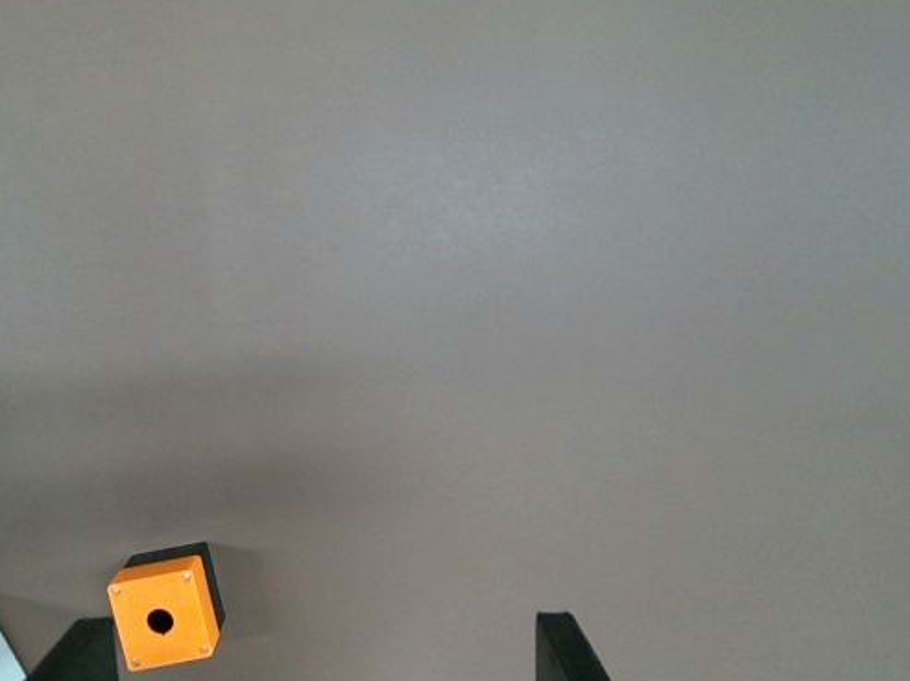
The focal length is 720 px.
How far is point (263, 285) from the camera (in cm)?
60.9
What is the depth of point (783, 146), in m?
0.599
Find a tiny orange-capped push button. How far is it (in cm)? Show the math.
Location: (167, 602)
Endpoints: (115, 619), (218, 596)
Size in the image = sqrt((218 - 115)^2 + (619 - 596)^2) = 106 px
True size: about 8.5 cm
Distance = focal length * true size / size in the image = 720 * 8.5 / 106 = 57.7 cm
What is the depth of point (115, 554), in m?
0.642
